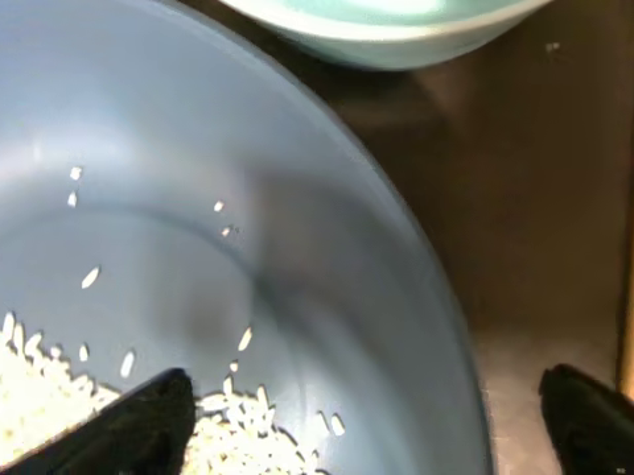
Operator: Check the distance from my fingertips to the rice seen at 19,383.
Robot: 10.4 cm from the fingertips.
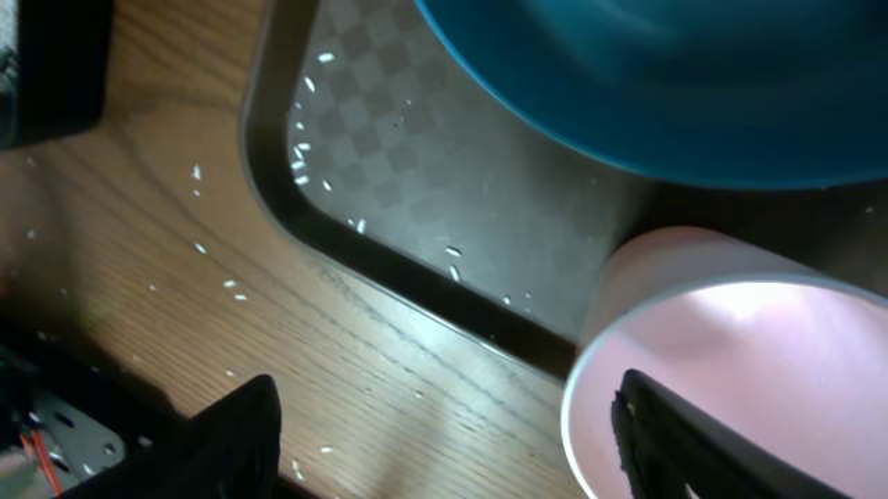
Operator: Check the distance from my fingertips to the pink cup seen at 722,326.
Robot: 13.0 cm from the fingertips.
